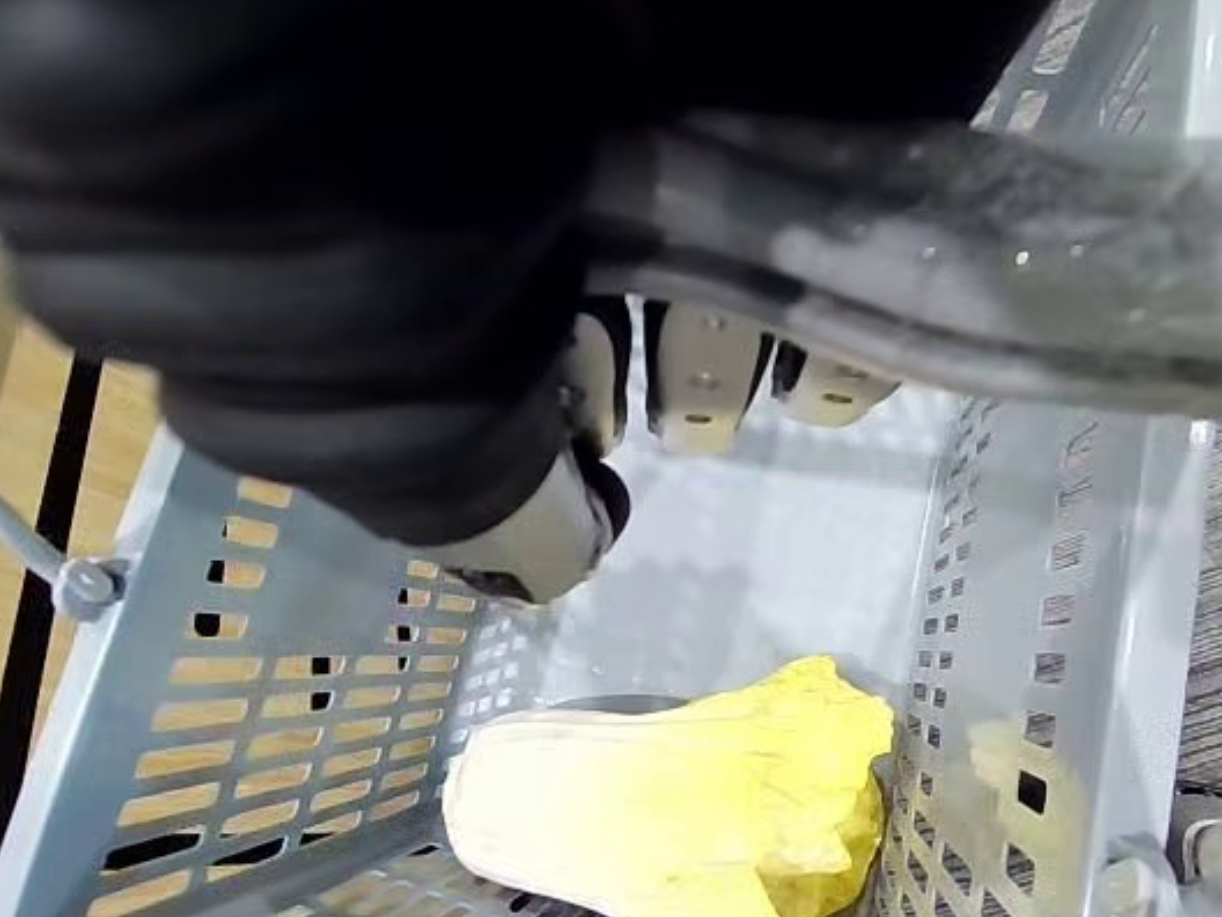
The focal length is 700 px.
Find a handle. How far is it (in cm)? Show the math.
Pixel: (980, 281)
Opposite edges: (960, 390), (989, 132)
Size in the image = sqrt((989 - 960)^2 + (390 - 132)^2) = 260 px
True size ≈ 1.9 cm
Depth = focal length * true size / size in the image = 700 * 1.9 / 260 = 5.1 cm
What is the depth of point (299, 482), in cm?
6.6
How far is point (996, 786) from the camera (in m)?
0.16
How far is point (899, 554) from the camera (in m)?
0.33
